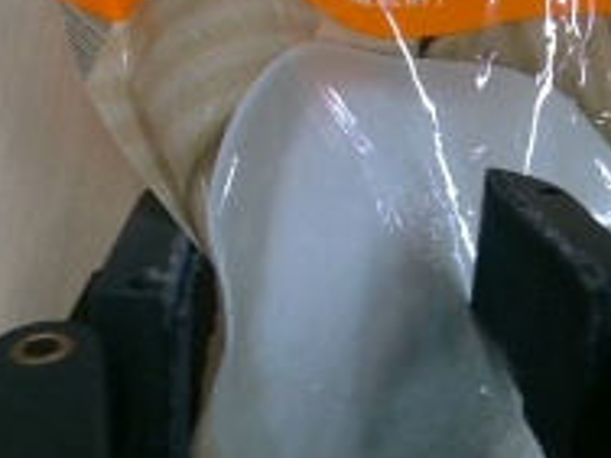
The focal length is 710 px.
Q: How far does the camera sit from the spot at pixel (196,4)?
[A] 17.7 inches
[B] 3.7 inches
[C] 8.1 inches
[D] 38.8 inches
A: [B] 3.7 inches
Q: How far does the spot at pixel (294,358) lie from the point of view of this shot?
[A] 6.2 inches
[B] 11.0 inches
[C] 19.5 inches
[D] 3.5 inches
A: [D] 3.5 inches
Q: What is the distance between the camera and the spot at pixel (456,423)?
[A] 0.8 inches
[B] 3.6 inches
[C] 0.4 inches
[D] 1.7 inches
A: [B] 3.6 inches
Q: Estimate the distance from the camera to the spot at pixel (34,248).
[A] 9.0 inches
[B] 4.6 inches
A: [B] 4.6 inches
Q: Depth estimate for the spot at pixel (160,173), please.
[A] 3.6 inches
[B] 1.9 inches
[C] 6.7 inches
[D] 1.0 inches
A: [A] 3.6 inches
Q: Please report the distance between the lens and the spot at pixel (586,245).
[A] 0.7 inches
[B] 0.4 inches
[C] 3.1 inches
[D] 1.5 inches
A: [C] 3.1 inches
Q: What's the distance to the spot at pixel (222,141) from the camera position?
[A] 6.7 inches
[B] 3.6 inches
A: [B] 3.6 inches
